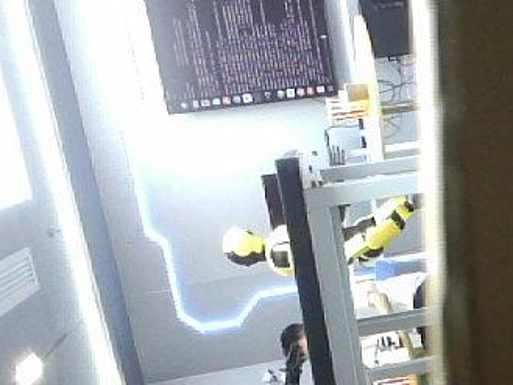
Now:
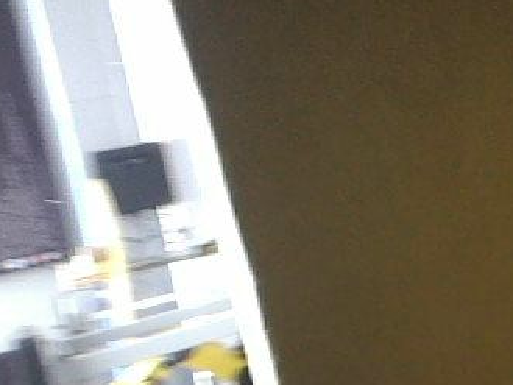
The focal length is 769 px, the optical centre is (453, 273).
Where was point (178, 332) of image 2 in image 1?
[421, 172]
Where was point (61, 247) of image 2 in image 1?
[329, 81]
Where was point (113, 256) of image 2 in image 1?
[368, 96]
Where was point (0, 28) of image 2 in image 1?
out of view
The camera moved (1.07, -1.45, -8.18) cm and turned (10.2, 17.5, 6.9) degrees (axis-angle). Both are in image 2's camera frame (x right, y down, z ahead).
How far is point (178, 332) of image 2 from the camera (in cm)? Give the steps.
Same point in image 1: (421, 172)
Lens distortion: small
Without the rotation = (421, 172) rotated by (-10.2, -17.5, -6.9) degrees = (172, 328)
Shift in x = 172 − 178 = -6 px, too small to triangulate
Estimated depth ≈ 167.0 cm
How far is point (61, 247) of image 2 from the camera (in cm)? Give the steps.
Same point in image 1: (329, 81)
Lens distortion: small
Without the rotation = (329, 81) rotated by (-10.2, -17.5, -6.9) degrees = (58, 242)
Shift in y = 242 − 247 = -5 px, too small to triangulate
Estimated depth ≈ 415.7 cm
